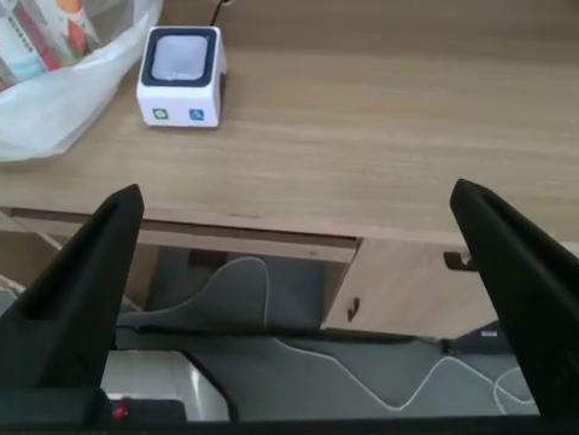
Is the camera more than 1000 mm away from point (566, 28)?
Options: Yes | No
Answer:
No
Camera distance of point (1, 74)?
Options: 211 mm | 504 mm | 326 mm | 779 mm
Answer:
504 mm
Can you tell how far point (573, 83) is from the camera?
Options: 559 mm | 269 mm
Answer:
559 mm
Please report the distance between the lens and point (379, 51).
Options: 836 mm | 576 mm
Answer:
576 mm
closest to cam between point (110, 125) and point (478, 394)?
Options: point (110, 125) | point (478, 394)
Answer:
point (110, 125)
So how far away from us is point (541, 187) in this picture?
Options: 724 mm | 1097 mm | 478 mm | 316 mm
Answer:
478 mm
